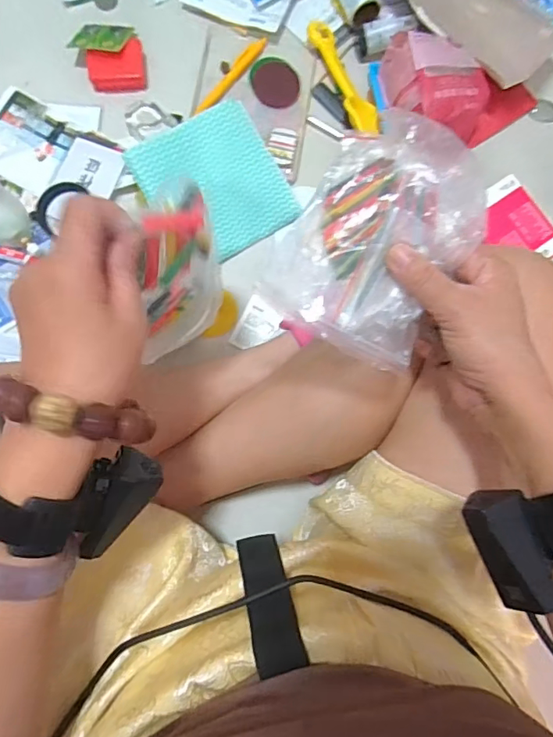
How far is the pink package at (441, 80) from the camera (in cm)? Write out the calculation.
Edges: (383, 55), (487, 105)
Actual span: about 13.3 cm
Span in the image = sqrt((487 - 383)^2 + (105 - 55)^2) = 115 px
Focal length: about 500 px
Depth = focal length * actual span / span in the image = 500 * 13.3 / 115 = 57.8 cm
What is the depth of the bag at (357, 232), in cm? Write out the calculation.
Edges: (443, 126), (319, 338)
Actual span: about 15.7 cm
Span in the image = sqrt((443 - 319)^2 + (338 - 126)^2) = 246 px
Depth = focal length * actual span / span in the image = 500 * 15.7 / 246 = 31.9 cm
